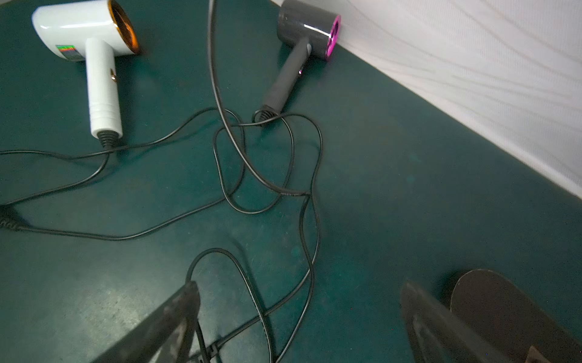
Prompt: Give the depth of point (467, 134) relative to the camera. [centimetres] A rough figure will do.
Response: Point (467, 134) sits about 41 cm away.

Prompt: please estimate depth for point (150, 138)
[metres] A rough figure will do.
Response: 0.34 m.

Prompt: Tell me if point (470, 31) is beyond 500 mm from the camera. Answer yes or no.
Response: No

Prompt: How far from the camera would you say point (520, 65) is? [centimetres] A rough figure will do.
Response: That's 32 cm.

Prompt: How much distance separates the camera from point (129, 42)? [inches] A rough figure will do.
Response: 15 in from the camera.

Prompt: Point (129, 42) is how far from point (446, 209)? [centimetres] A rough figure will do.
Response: ~63 cm

